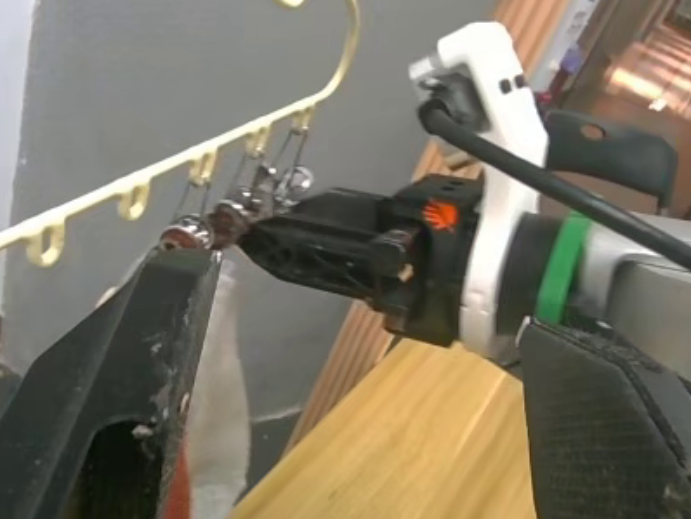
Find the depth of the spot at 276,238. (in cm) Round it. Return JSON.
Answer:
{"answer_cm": 25}
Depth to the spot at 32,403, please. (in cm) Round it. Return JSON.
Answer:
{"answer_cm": 6}
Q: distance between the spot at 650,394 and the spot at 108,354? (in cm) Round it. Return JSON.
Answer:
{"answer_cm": 6}
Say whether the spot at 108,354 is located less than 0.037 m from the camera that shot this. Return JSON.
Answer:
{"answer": false}
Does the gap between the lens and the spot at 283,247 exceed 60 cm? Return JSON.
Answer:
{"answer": false}
